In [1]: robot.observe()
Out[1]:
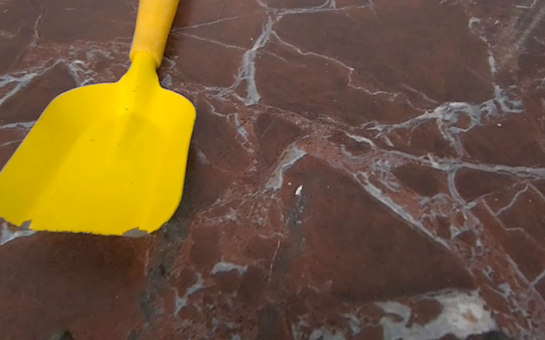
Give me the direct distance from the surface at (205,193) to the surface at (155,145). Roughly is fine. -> 3 centimeters.
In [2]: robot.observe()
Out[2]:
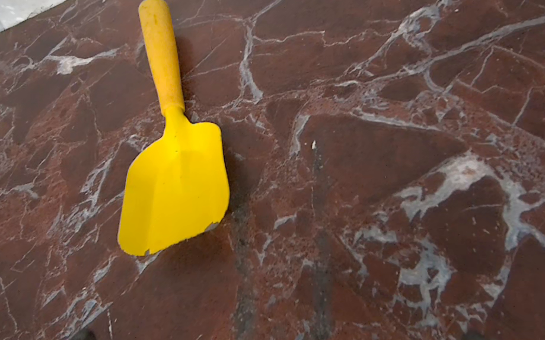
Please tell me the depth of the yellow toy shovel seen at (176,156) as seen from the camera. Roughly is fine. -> 27 centimeters.
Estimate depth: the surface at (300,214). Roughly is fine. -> 24 centimeters.
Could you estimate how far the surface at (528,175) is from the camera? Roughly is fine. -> 21 centimeters.
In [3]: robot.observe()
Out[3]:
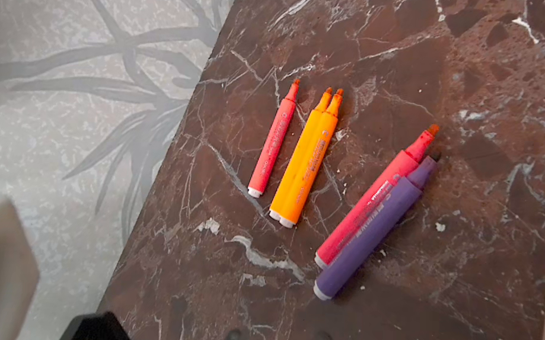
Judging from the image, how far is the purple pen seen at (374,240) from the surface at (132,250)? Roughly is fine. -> 42 centimeters.
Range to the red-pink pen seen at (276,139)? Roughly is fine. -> 40 centimeters.
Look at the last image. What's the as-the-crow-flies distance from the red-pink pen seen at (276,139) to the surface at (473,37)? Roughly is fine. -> 20 centimeters.
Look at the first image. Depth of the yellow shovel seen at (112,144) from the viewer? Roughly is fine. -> 18 centimeters.
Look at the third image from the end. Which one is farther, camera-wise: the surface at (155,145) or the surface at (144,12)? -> The surface at (144,12).
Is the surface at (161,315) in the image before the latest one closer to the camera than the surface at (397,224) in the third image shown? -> Yes.
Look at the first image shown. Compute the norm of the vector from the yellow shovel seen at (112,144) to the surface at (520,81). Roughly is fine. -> 26 centimeters.
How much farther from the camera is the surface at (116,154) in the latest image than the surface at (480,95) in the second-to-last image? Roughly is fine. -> 43 centimeters.
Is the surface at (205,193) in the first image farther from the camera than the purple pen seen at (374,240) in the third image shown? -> No.
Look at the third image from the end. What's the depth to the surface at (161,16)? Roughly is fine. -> 22 centimeters.
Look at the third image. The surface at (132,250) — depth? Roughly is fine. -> 59 centimeters.
